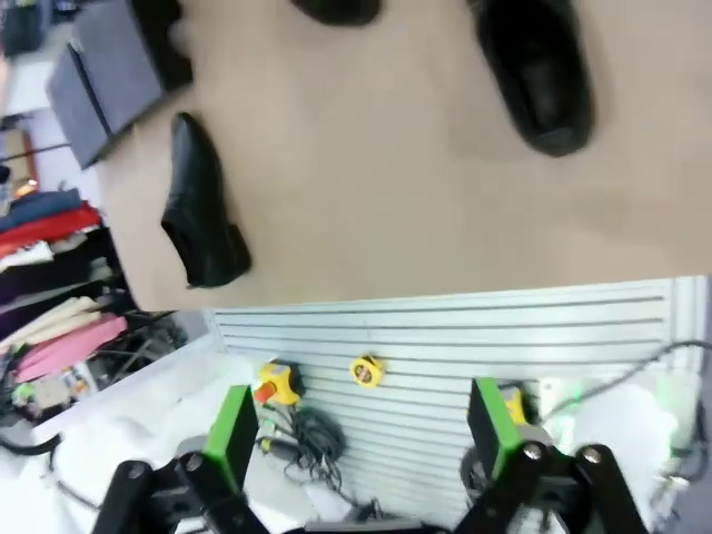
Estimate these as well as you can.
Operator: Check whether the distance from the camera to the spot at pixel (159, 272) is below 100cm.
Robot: yes
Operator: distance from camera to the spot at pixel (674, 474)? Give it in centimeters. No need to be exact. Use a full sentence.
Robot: From where the picture was taken, the spot at pixel (674, 474) is about 40cm away.
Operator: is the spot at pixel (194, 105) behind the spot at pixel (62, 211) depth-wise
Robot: no
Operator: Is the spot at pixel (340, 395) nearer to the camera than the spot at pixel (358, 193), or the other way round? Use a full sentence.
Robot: Of the spot at pixel (340, 395) and the spot at pixel (358, 193), the one nearer the lens is the spot at pixel (358, 193).
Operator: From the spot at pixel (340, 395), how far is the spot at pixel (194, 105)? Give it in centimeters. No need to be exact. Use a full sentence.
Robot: distance from the spot at pixel (340, 395) to the spot at pixel (194, 105) is roughly 61cm
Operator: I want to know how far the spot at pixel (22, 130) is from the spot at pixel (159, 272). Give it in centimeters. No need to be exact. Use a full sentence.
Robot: Measured in 3D, the distance from the spot at pixel (22, 130) to the spot at pixel (159, 272) is 597cm.
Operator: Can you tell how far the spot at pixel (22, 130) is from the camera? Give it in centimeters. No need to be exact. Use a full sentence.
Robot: The spot at pixel (22, 130) has a depth from the camera of 416cm.
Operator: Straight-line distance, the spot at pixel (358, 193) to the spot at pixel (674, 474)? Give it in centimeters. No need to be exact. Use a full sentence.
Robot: A straight line from the spot at pixel (358, 193) to the spot at pixel (674, 474) would be 59cm long.
